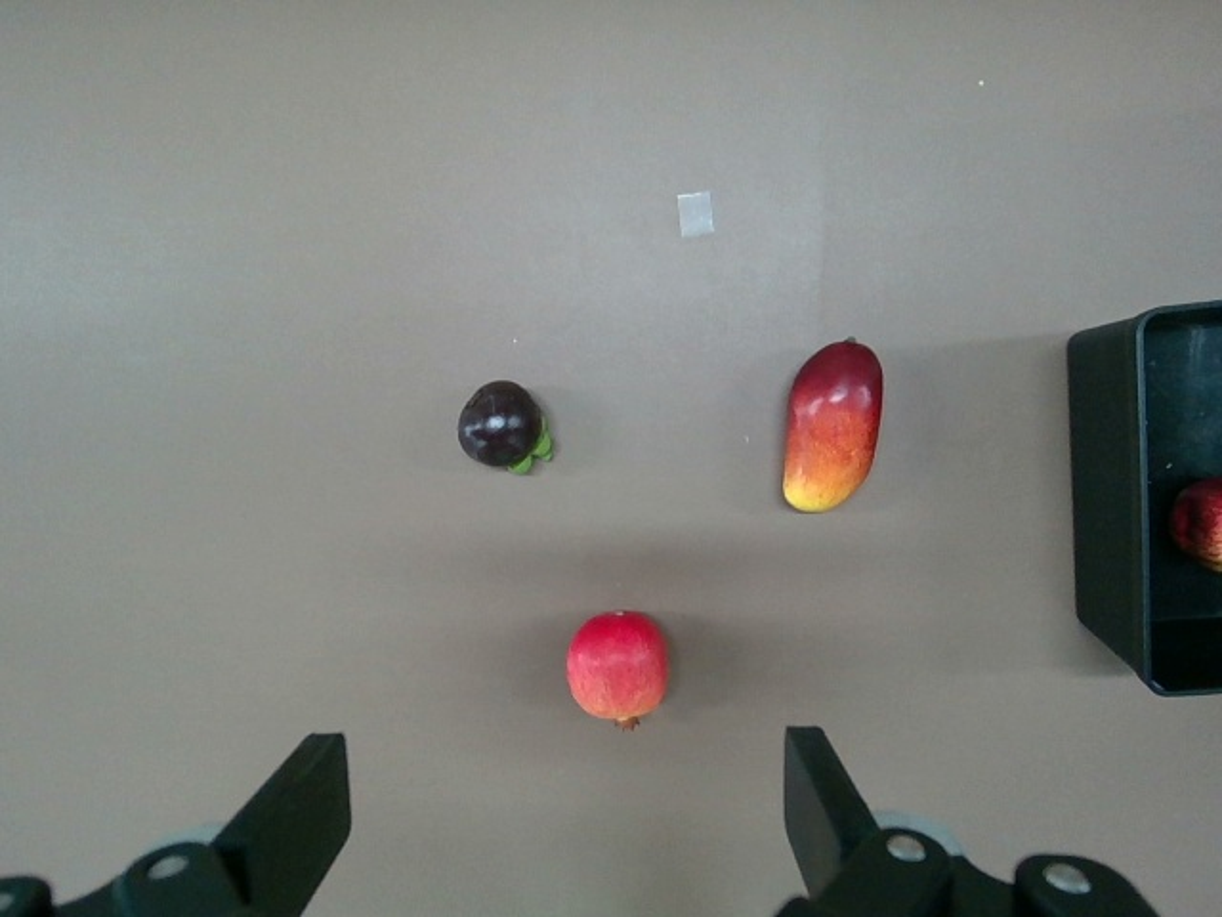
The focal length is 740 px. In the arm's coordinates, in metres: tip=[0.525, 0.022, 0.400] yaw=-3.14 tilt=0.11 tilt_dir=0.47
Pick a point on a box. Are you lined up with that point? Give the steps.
Box: at (1131, 447)
Where the gripper would land: (656, 475)
Gap right in the image ≈ 0.298 m
Gap up in the image ≈ 0.028 m
Image right, in the arm's axes = (cos(yaw), sin(yaw)) = (cos(-3.14), sin(-3.14)) = (-1.000, -0.002)
Image up, in the arm's axes = (-sin(yaw), cos(yaw)) = (0.002, -1.000)
Move = gap right × image right + gap up × image up = 0.298 × (-1.000, -0.002) + 0.028 × (0.002, -1.000) = (-0.298, -0.029) m
Goal = tip + move = (0.525, 0.022) + (-0.298, -0.029) = (0.227, -0.007) m
Length of the move = √((-0.298)² + (-0.029)²) = 0.299 m
Lined up (within 0.02 m)? 0.299 ≥ 0.02, so no
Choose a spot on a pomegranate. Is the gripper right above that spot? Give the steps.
Pomegranate: at (617, 650)
Where the gripper would land: (656, 475)
Gap right in the image ≈ -0.025 m
Gap up in the image ≈ -0.116 m
Image right, in the arm's axes = (cos(yaw), sin(yaw)) = (cos(-3.14), sin(-3.14)) = (-1.000, -0.002)
Image up, in the arm's axes = (-sin(yaw), cos(yaw)) = (0.002, -1.000)
Move = gap right × image right + gap up × image up = -0.025 × (-1.000, -0.002) + (-0.116) × (0.002, -1.000) = (0.025, 0.116) m
Goal = tip + move = (0.525, 0.022) + (0.025, 0.116) = (0.550, 0.138) m
Length of the move = √(0.025² + 0.116²) = 0.119 m
Lined up (within 0.02 m)? 0.119 ≥ 0.02, so no
